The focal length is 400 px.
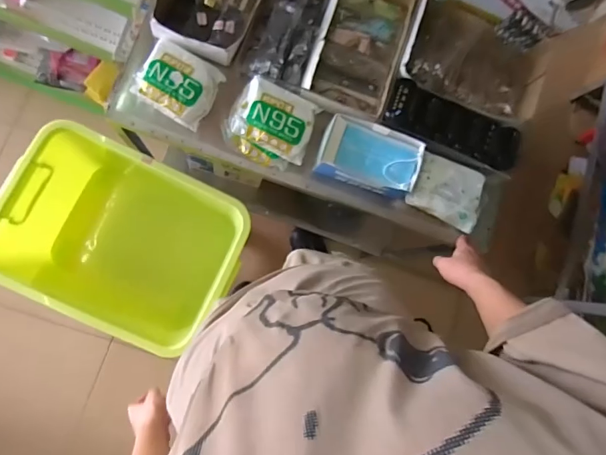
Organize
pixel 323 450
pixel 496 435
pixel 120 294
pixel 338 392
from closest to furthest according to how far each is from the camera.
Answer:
pixel 496 435 → pixel 323 450 → pixel 338 392 → pixel 120 294

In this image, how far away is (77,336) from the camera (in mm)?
1665

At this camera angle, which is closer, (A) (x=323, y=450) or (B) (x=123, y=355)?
(A) (x=323, y=450)

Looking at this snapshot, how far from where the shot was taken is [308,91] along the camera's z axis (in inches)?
29.60

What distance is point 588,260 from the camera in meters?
1.587

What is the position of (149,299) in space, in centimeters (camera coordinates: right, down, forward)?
(-50.3, 23.4, 128.3)

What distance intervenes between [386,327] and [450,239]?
1.644ft

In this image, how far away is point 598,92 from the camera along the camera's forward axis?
5.726 ft

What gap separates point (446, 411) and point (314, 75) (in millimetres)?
665

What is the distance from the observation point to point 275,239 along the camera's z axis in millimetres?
1521

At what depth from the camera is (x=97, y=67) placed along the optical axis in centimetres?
128.9

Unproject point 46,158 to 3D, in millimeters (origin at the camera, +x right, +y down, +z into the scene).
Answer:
(-589, -158, 882)

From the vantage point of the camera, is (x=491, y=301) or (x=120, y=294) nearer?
(x=491, y=301)

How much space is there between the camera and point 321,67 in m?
0.776

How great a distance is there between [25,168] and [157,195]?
408 millimetres

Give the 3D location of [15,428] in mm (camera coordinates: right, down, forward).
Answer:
(-1135, 790, 1531)

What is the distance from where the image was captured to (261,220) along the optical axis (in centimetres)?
149.3

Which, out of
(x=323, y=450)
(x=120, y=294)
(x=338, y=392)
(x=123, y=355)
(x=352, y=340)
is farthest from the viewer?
(x=123, y=355)

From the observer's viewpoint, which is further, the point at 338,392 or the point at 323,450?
the point at 338,392

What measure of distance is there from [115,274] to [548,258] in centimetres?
167.4

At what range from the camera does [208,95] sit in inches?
29.40

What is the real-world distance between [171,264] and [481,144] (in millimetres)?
955

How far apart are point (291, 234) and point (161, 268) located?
493 mm
